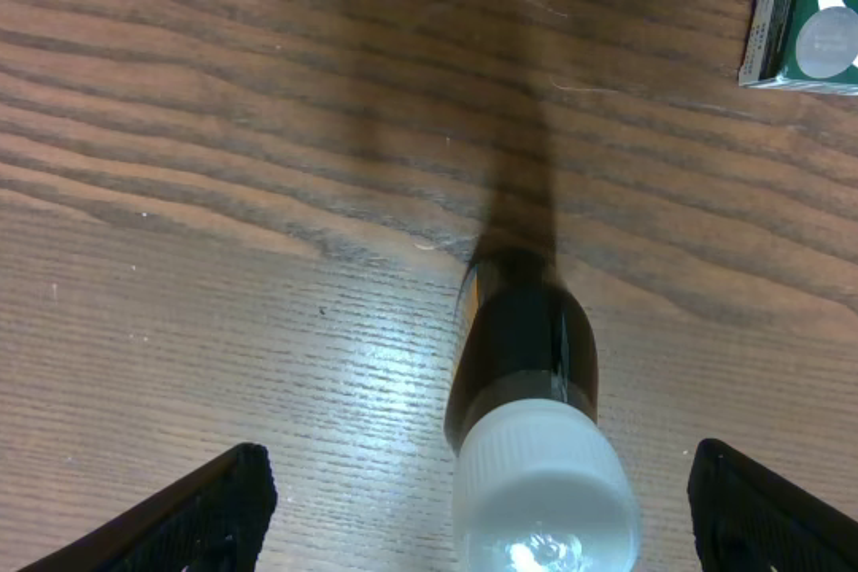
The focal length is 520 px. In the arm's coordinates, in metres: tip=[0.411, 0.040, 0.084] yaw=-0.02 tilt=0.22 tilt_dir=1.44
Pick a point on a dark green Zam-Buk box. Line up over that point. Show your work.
Dark green Zam-Buk box: at (831, 46)
Going straight down, the gripper lands at: (464, 469)
Error right in the picture ≈ 0.101 m
Error up in the picture ≈ 0.087 m
Picture right, in the arm's axes = (cos(yaw), sin(yaw)) = (cos(-0.02), sin(-0.02)) = (1.000, -0.020)
Picture up, in the arm's axes = (-sin(yaw), cos(yaw)) = (0.020, 1.000)
Move = error right × picture right + error up × picture up = 0.101 × (1.000, -0.020) + 0.087 × (0.020, 1.000) = (0.103, 0.085) m
Target = tip + move = (0.411, 0.040) + (0.103, 0.085) = (0.514, 0.125) m
Distance to move = √(0.103² + 0.085²) = 0.134 m
Lined up before the move (within 0.02 m)? 0.134 ≥ 0.02, so no
